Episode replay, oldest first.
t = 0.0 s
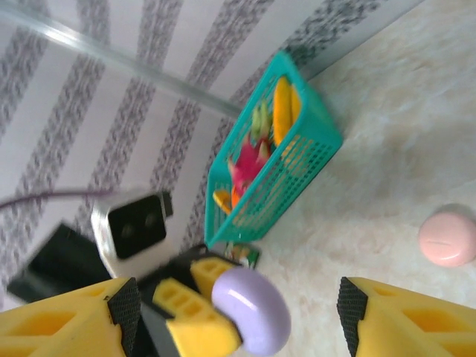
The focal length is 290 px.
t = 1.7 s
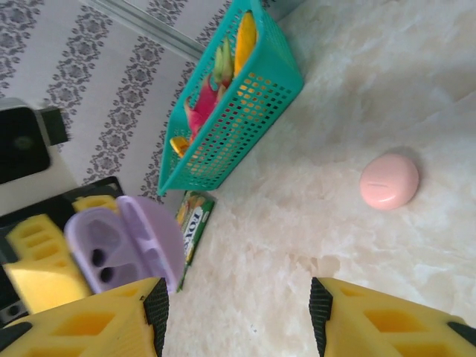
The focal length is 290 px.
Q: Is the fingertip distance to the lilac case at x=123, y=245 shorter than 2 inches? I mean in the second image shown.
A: No.
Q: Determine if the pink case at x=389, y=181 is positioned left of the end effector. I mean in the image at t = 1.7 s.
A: No.
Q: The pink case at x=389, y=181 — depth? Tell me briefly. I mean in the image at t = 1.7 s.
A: 9.3 inches, roughly.
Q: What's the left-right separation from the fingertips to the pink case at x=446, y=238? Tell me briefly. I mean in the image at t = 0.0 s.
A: My estimate is 7.1 inches right.
